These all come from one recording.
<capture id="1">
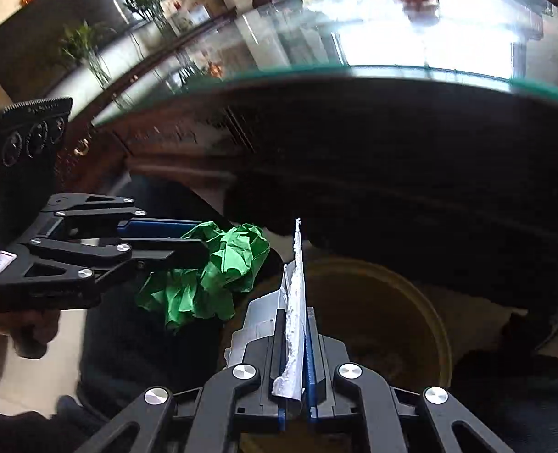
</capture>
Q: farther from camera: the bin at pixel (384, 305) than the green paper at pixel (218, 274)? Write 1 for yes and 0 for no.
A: 1
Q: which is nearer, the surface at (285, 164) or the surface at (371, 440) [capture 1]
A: the surface at (371, 440)
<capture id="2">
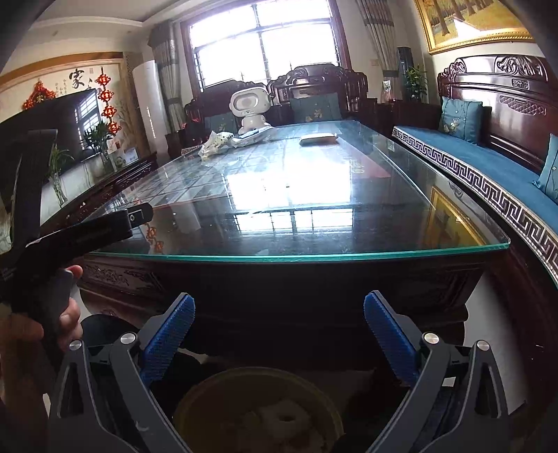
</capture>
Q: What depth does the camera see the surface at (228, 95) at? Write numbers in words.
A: two hundred eight centimetres
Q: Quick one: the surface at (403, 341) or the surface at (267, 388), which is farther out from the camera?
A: the surface at (267, 388)
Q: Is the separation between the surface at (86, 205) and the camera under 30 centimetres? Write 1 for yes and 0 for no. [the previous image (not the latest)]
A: 1
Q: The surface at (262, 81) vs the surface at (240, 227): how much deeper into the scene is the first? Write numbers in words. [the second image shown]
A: one hundred eighty-five centimetres
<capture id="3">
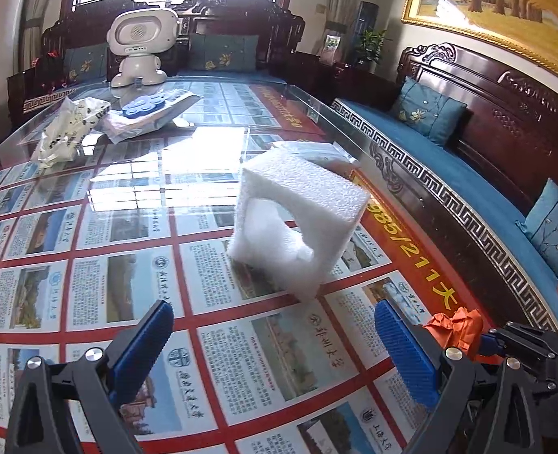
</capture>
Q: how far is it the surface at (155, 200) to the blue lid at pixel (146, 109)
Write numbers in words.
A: twenty-three centimetres
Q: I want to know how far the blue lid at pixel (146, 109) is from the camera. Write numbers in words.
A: thirty-five centimetres
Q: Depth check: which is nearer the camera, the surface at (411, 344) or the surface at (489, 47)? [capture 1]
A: the surface at (489, 47)
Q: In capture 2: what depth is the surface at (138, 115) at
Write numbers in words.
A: two hundred eleven centimetres
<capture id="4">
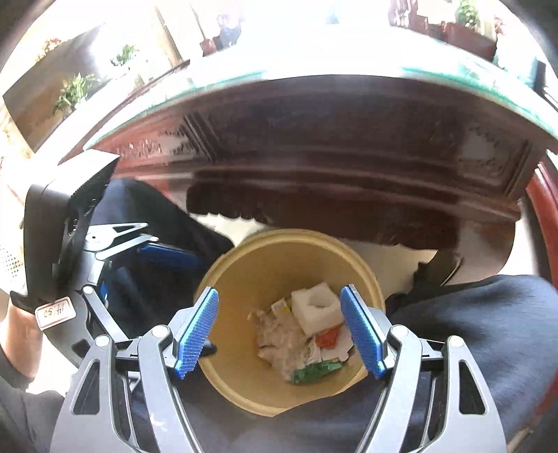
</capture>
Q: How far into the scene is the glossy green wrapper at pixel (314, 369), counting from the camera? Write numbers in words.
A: forty centimetres
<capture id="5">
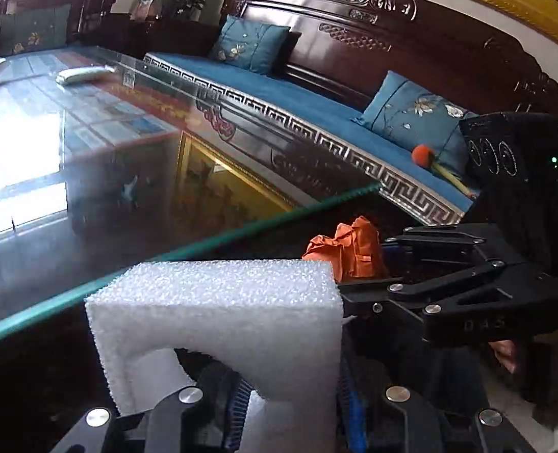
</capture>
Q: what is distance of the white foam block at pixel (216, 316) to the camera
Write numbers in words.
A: eight centimetres
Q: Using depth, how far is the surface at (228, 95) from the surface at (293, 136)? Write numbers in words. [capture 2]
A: one hundred eighty-seven centimetres
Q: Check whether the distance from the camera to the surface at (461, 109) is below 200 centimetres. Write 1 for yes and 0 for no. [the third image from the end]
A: 1
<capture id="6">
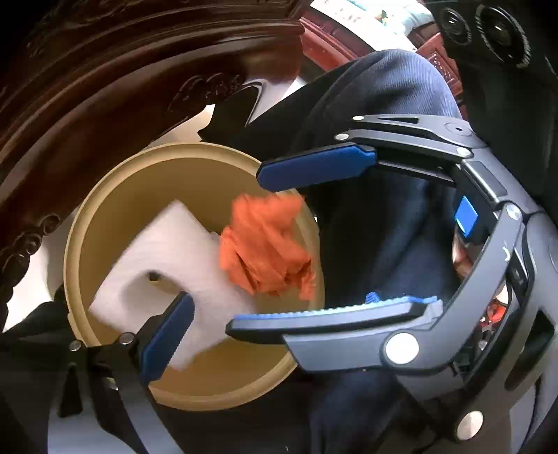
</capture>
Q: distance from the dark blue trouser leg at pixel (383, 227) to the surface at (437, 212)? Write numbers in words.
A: five centimetres
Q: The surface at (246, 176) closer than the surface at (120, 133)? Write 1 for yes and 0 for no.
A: 0
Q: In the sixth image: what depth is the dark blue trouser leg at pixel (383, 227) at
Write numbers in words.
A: fifteen centimetres
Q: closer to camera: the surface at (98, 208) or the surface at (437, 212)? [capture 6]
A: the surface at (437, 212)
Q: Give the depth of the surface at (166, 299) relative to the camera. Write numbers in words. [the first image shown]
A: sixteen centimetres
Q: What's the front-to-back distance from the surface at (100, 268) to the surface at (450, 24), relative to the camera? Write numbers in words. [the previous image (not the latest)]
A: eighty-six centimetres
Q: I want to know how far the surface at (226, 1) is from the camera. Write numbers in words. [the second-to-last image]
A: one hundred seventy-seven centimetres
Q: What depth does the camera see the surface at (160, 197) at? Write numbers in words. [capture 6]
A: twenty-six centimetres
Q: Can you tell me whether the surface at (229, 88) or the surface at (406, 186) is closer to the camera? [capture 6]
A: the surface at (406, 186)
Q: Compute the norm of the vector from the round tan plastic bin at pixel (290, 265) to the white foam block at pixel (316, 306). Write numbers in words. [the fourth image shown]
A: eleven centimetres
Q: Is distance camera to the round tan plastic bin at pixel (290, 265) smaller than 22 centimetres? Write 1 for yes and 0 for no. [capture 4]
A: 0
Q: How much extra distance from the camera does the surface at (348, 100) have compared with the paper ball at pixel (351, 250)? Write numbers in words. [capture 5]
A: one hundred twenty-four centimetres
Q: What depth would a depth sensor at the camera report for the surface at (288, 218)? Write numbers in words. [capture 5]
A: twenty-nine centimetres
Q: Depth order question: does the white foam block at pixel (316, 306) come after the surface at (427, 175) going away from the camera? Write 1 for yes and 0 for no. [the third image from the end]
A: 1
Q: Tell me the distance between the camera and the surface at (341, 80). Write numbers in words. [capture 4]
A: fourteen centimetres
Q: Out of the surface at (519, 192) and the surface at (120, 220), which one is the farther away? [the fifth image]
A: the surface at (120, 220)
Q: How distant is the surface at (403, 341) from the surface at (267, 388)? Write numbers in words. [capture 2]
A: thirty-eight centimetres
